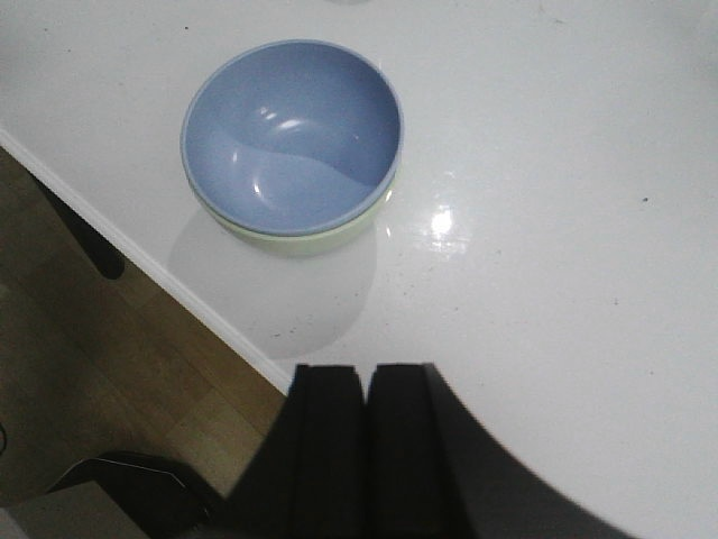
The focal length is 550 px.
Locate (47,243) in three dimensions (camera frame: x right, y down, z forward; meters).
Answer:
(-0.711, -0.031, 1.288)

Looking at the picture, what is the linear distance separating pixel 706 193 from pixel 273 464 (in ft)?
1.393

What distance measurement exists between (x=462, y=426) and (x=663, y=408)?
297mm

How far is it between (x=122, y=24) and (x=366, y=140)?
265 millimetres

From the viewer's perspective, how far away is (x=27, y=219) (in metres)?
1.317

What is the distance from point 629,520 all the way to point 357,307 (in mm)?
192

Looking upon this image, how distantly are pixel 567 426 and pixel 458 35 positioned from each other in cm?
33.3

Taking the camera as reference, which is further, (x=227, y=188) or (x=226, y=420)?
(x=226, y=420)

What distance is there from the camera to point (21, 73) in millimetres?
452

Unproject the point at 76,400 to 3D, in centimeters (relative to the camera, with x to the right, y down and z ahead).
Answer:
(-55.8, 28.8, 111.6)

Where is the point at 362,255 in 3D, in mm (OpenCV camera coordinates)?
(5, -1, 375)

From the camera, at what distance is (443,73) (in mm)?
461

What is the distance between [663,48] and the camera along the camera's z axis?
1.570ft

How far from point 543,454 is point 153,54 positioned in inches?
16.55

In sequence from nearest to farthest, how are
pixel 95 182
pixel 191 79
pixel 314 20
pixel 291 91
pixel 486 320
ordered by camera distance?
pixel 486 320 < pixel 291 91 < pixel 95 182 < pixel 191 79 < pixel 314 20

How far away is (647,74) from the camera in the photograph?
1.519ft

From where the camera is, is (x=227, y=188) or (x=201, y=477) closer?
(x=227, y=188)

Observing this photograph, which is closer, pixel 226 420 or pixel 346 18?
pixel 346 18

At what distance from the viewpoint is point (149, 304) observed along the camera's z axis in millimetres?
1217

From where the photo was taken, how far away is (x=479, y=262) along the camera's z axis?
37.4 cm

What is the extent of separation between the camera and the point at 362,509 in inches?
3.05

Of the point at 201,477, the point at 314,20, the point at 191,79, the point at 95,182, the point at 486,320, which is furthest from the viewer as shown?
the point at 201,477

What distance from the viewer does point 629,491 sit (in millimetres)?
307
